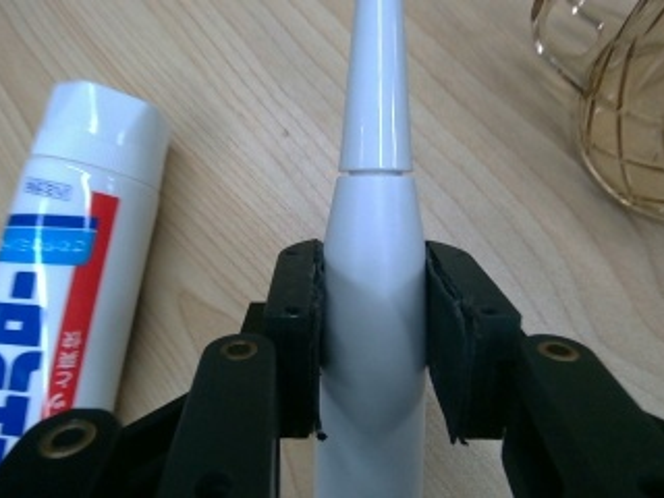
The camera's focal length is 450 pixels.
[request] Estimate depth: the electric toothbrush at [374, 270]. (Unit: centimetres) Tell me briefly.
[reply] The electric toothbrush at [374, 270] appears at a camera distance of 8.9 cm.
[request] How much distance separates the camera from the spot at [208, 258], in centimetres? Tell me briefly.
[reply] In camera coordinates, the spot at [208, 258] has a depth of 15.8 cm.
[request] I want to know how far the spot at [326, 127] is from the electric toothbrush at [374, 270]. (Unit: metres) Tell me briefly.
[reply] Straight-line distance, the spot at [326, 127] to the electric toothbrush at [374, 270]: 0.091 m.
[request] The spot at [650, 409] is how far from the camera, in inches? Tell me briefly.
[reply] From the viewpoint of this photo, the spot at [650, 409] is 5.3 in away.
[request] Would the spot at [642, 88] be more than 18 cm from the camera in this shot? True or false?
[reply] false
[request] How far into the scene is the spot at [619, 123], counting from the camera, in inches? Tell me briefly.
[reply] The estimated depth of the spot at [619, 123] from the camera is 5.1 in.
